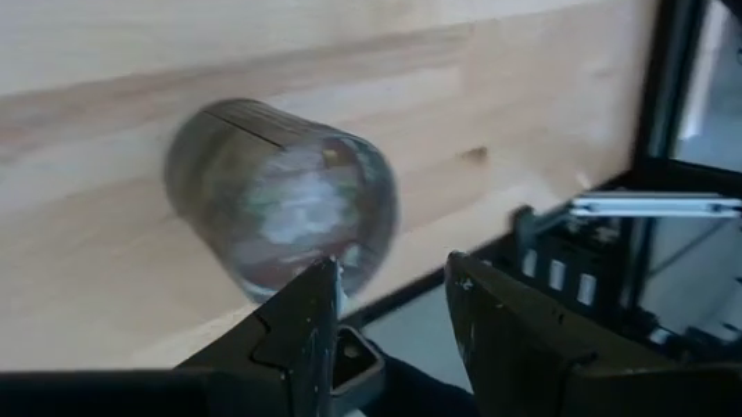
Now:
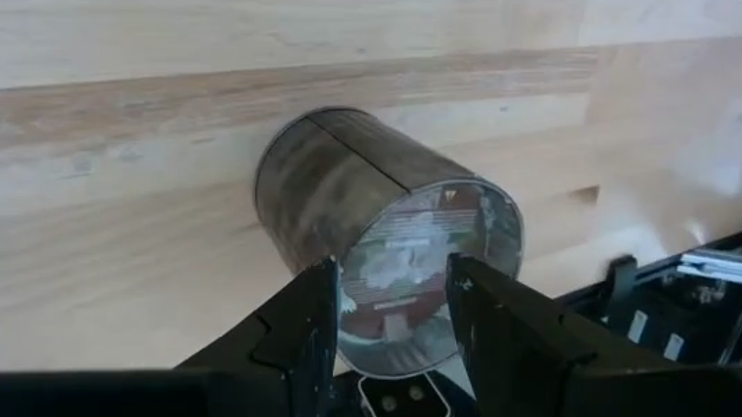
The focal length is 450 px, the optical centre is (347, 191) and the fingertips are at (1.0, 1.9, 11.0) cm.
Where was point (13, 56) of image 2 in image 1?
out of view
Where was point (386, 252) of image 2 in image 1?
[283, 211]
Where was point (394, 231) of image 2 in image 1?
[286, 191]
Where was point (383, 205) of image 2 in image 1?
[260, 162]
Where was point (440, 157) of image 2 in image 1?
[314, 121]
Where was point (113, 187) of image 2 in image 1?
[30, 194]
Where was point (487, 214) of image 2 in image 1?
[367, 168]
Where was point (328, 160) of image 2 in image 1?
[220, 139]
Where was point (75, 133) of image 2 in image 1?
out of view
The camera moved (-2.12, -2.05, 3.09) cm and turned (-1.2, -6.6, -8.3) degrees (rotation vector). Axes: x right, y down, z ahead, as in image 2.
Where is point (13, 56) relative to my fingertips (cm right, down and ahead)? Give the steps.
In image 1: out of view, so can't triangulate
Estimated depth: about 15.3 cm
Right of the camera: about -11.5 cm
Down from the camera: about -4.7 cm
Offset = (right, down, depth) - fingertips = (-11.5, -4.7, 15.3) - (1.0, 1.9, 11.0) = (-12.5, -6.6, 4.3) cm
Between the fingers? no
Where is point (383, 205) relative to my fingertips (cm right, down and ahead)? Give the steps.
In image 1: (260, 162)
Lens distortion: small
With the camera's turn undone = (260, 162) rotated by (1.2, 6.6, 8.3) degrees = (318, 145)
Disparity in x = 318 - 383 = -65 px
Pixels from centre = 318 - 347 = -29 px
Depth = (focal length * move right - pixels from centre * move ahead) / disparity = (450 * (-2.12) - (-29) * 3.09) / (-65) = (-954 - (-89.61)) / (-65) = -864.39 / (-65) = 13.3 cm
Right of the camera = (x - centre x) * depth / focal length = (383 - 347) * 13.3 / 450 = 1.1 cm
Down from the camera = (y - centre y) * depth / focal length = (205 - 191) * 13.3 / 450 = 0.4 cm
Offset = (right, down, depth) - fingertips = (1.1, 0.4, 13.3) - (1.0, 1.9, 11.0) = (0.1, -1.5, 2.3) cm
Between the fingers? no
